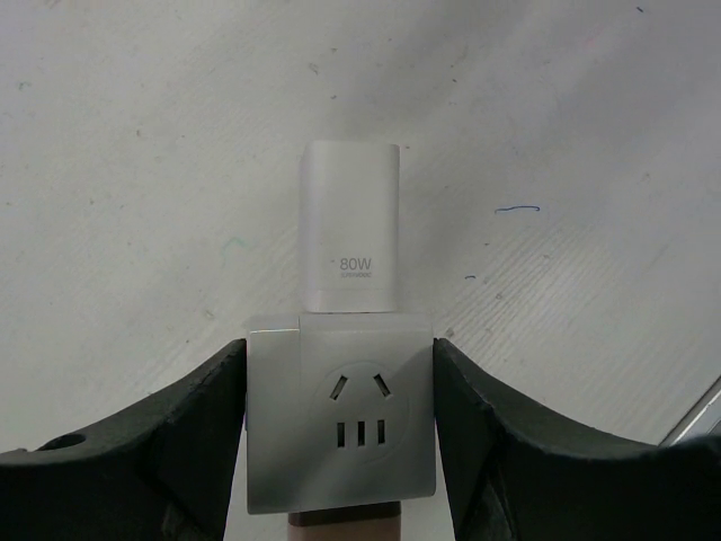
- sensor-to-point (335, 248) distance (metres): 0.139
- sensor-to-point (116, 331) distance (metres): 0.225
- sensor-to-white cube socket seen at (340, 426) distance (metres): 0.130
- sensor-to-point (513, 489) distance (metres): 0.071
